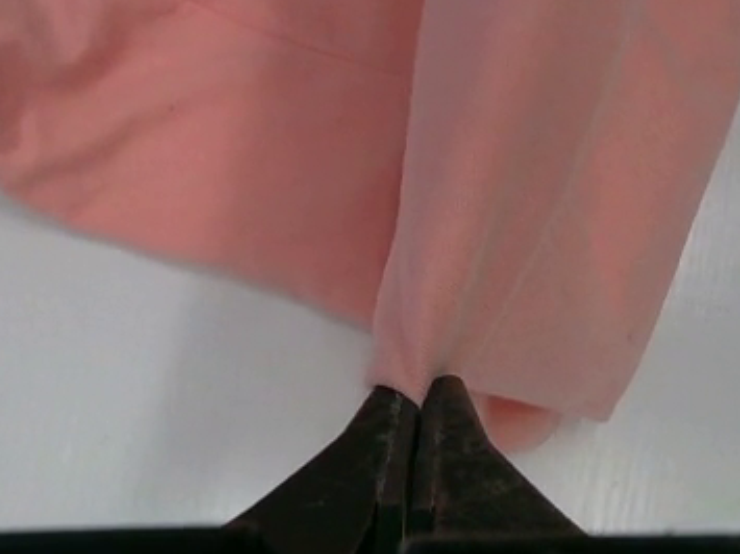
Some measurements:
The camera sees the spot at pixel <322, 169> at a depth of 11.2 inches.
Depth comparison of the spot at pixel <380, 492> and the spot at pixel <119, 336>: the farther is the spot at pixel <119, 336>.
The spot at pixel <155, 423> sits 10.9 inches from the camera.
By my estimate, the spot at pixel <701, 357> is 11.2 inches from the camera.
Seen from the camera, the spot at pixel <228, 427> lies at a depth of 11.0 inches.
The spot at pixel <188, 477> lies at roughly 10.9 inches from the camera.
